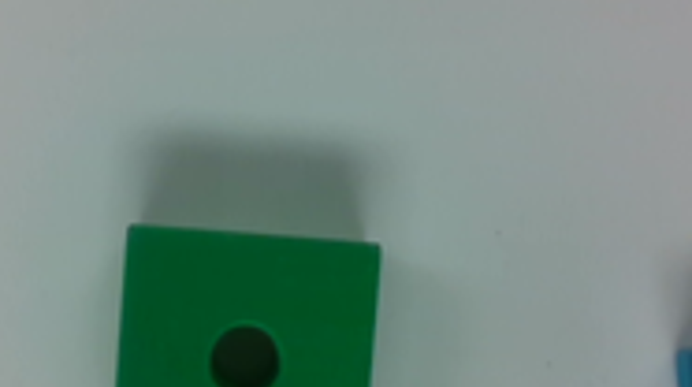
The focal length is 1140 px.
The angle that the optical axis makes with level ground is 85°.
